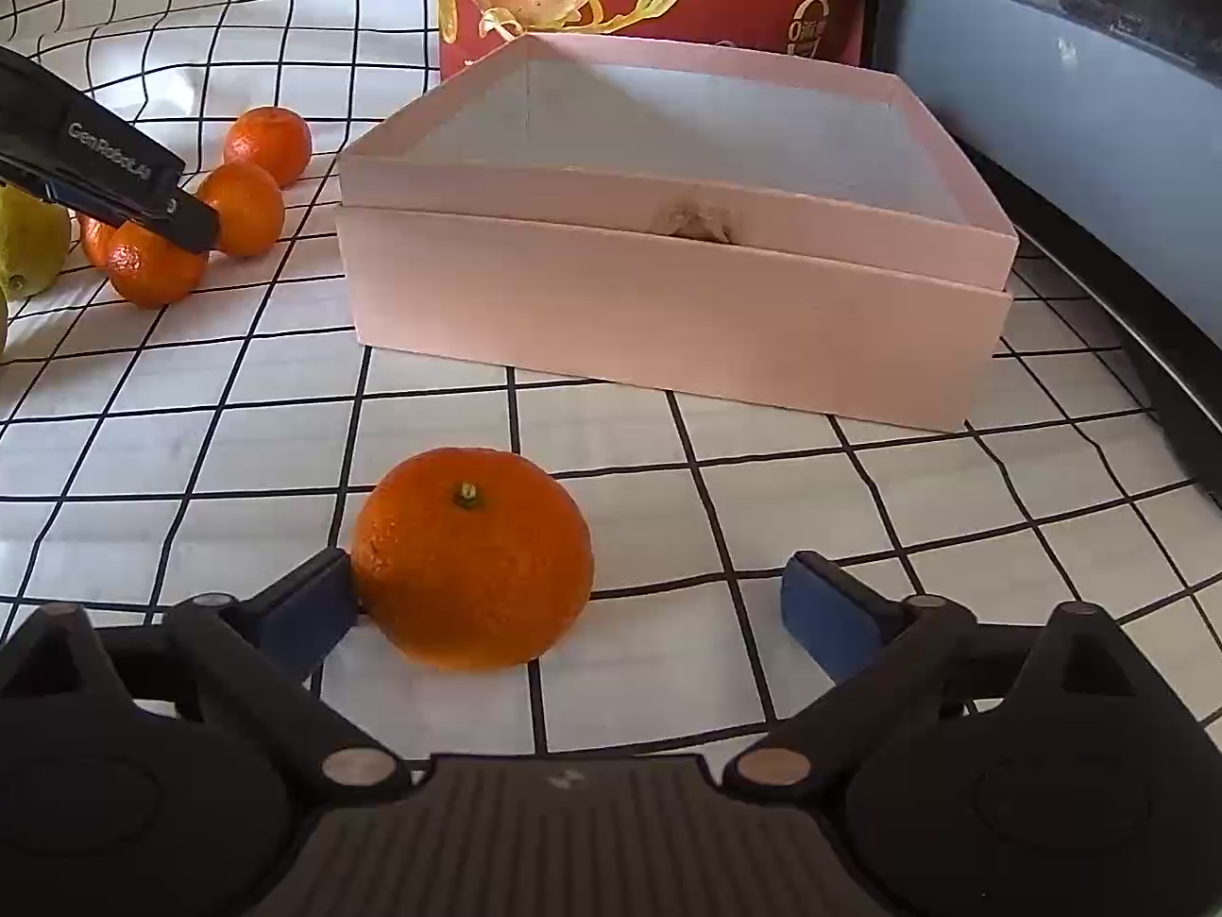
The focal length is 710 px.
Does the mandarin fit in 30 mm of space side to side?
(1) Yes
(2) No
(2) No
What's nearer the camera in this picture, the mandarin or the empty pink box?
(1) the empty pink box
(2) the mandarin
(2) the mandarin
